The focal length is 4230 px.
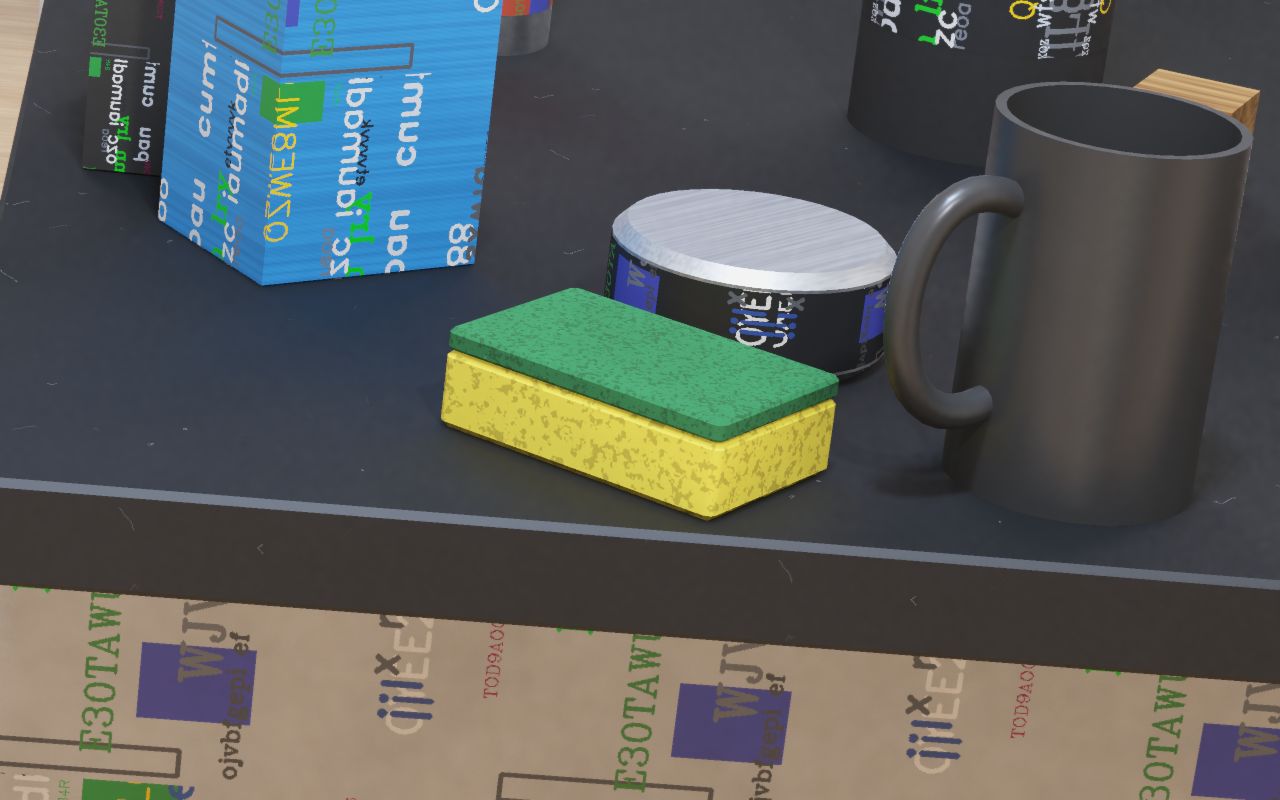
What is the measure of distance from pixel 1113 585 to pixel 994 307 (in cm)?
8.3

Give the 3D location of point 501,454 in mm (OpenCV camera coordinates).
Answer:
(-38, 15, 1149)

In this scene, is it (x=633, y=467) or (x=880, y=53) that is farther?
(x=880, y=53)

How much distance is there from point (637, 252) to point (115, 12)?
20.6cm

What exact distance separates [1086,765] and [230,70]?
78.3cm

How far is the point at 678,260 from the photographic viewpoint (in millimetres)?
1218

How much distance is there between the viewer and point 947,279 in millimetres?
1341

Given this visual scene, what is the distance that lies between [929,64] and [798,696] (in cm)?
50.4

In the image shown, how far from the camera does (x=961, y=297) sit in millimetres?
1326

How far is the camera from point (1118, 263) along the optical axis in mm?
1125

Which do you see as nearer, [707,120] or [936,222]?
[936,222]

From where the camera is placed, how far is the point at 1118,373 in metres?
1.14

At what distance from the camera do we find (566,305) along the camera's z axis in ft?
3.88

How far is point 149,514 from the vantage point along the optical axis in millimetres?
1095

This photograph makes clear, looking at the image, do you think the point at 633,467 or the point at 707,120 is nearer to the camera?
the point at 633,467

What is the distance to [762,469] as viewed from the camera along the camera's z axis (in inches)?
44.58

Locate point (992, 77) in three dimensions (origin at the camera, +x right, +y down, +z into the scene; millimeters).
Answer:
(121, -111, 1455)
